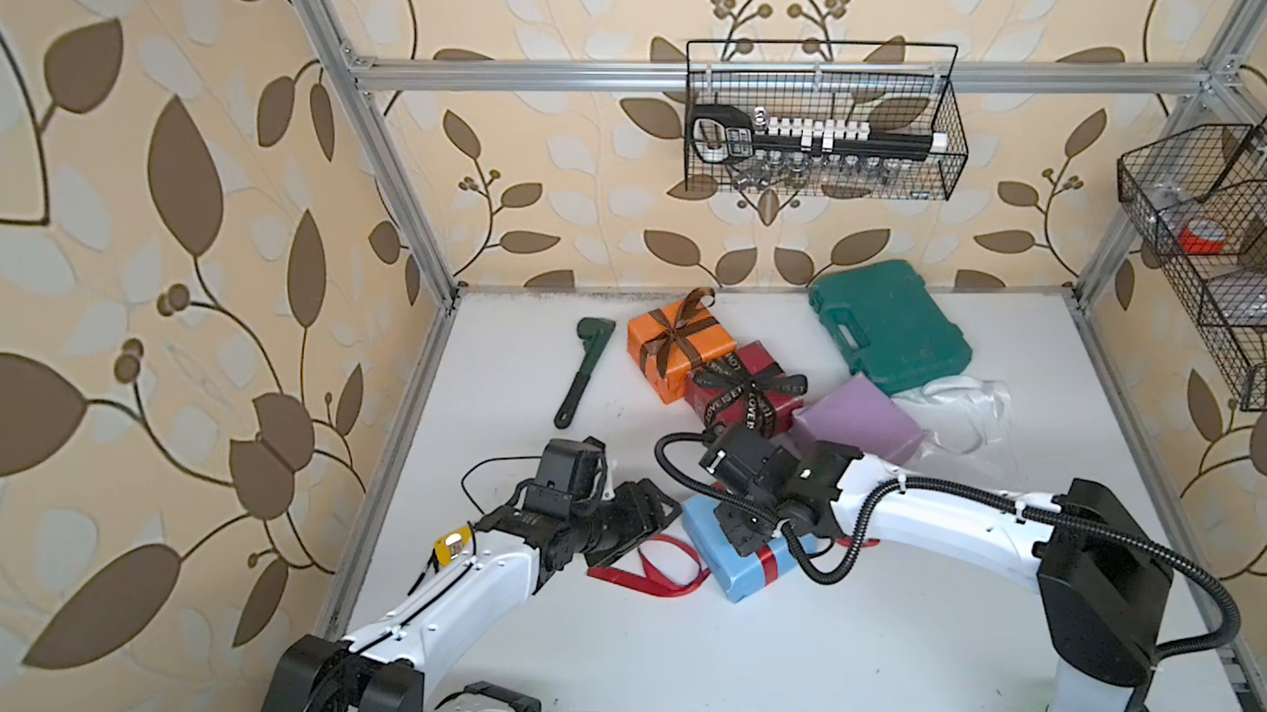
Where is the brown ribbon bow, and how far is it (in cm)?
(690, 319), 108.5 cm
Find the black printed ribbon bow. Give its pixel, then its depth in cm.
(714, 375), 99.9 cm
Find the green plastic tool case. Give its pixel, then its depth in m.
(883, 319), 1.128 m
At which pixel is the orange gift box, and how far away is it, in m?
(668, 339), 1.034 m
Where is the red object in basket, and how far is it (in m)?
(1199, 236), 0.818 m
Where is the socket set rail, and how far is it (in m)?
(719, 133), 0.859 m
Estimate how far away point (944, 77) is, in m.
0.910
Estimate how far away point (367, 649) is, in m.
0.449
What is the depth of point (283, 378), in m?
0.834
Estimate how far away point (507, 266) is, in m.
1.222
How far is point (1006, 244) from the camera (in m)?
1.178
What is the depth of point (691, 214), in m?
1.129
